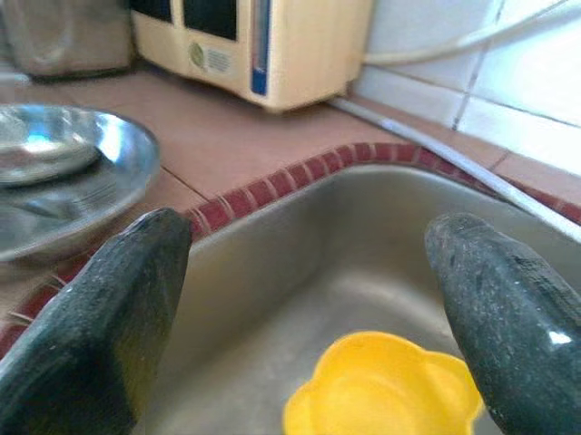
In this image, the depth of point column 76, row 301 is roughly 5.8 centimeters.
Measured point to point, point column 358, row 140 and point column 310, row 325 are 17.5 centimeters apart.
For point column 408, row 54 versus point column 295, row 380, closer to the camera is point column 295, row 380.
